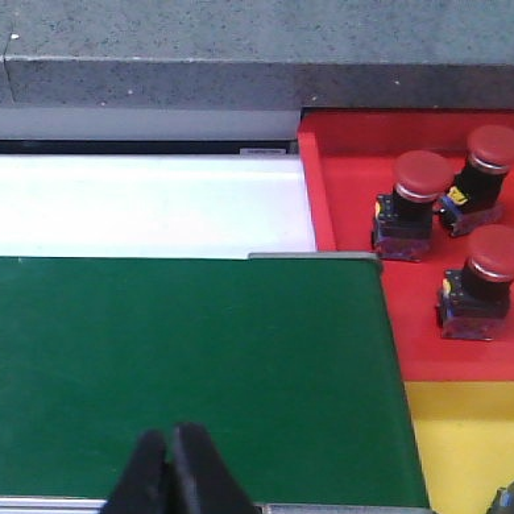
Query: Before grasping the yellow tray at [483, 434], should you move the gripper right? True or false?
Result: True
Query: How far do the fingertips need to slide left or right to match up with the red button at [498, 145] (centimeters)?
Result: Should be 21.6 centimeters right.
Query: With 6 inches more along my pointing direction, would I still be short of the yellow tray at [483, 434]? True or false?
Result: True
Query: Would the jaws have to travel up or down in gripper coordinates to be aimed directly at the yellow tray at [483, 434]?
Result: It's down in the gripper's frame.
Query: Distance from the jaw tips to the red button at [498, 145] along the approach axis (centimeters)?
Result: Close to 34.7 centimeters.
